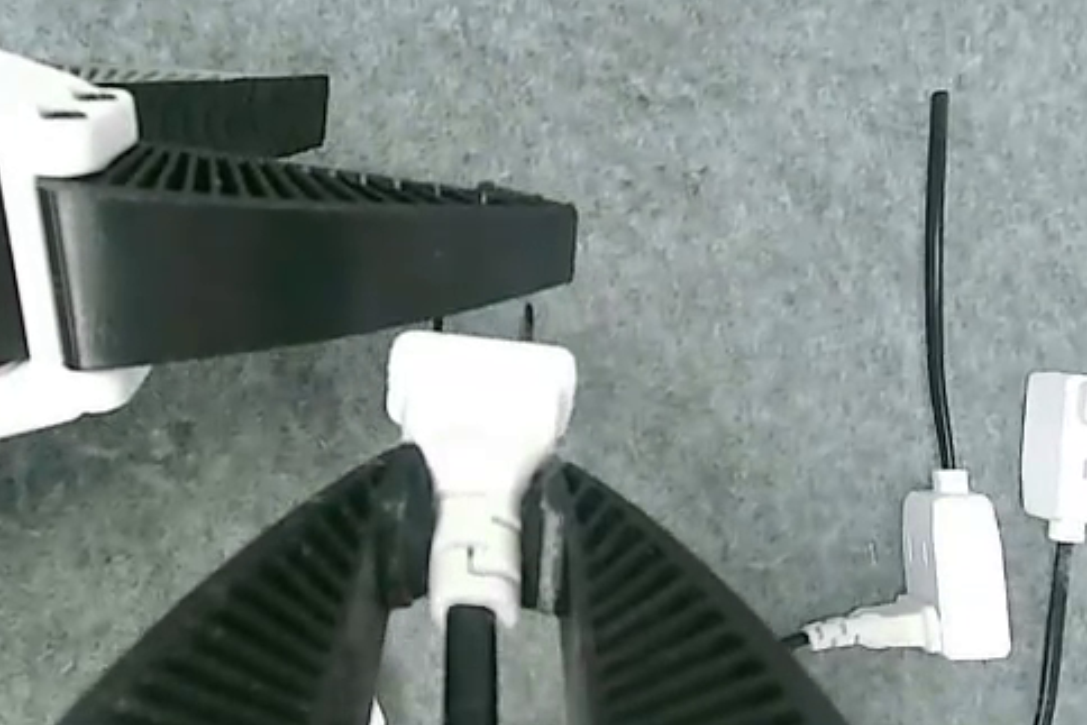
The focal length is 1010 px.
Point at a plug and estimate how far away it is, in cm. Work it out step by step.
Location: (483, 402)
Edges: (458, 604), (486, 340)
Span in pixels = sqrt((486 - 458)**2 + (604 - 340)**2) = 265 px
Physical span ~ 3.5 cm
Depth = focal length * physical span / span in pixels = 1010 * 3.5 / 265 = 13.3 cm
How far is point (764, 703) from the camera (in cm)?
8.9
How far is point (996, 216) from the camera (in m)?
0.349
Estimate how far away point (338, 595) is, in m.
0.104
